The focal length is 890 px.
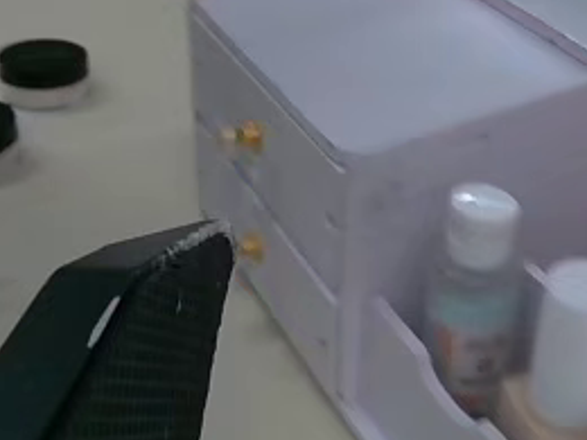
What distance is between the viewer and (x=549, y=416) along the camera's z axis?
0.251 metres

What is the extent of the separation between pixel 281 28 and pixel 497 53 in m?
0.092

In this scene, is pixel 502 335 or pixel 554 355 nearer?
pixel 554 355

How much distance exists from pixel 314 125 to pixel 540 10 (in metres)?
0.131

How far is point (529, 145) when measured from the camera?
0.315 metres

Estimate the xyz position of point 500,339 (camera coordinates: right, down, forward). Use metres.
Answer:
(0.067, 0.039, 0.284)

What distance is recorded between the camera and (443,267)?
0.950 ft

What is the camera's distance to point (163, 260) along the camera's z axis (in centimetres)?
8.2

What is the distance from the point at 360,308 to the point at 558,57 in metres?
0.132

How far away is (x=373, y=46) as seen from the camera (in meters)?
0.362

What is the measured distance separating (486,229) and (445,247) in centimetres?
2.0

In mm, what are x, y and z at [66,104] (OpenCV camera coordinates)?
(-136, -71, 570)

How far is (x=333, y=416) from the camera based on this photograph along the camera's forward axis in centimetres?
35.7

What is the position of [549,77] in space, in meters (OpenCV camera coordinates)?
(0.099, -0.056, 0.335)

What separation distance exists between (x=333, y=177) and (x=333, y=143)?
0.012 metres

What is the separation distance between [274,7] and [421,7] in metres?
0.066

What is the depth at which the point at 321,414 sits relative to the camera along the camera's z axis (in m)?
0.358

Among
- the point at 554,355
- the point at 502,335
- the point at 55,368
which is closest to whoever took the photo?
the point at 55,368

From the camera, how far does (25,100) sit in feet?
1.848

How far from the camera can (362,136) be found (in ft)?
0.980

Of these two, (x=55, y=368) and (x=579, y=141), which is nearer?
(x=55, y=368)

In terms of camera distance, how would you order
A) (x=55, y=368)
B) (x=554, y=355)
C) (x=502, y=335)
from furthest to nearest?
(x=502, y=335)
(x=554, y=355)
(x=55, y=368)
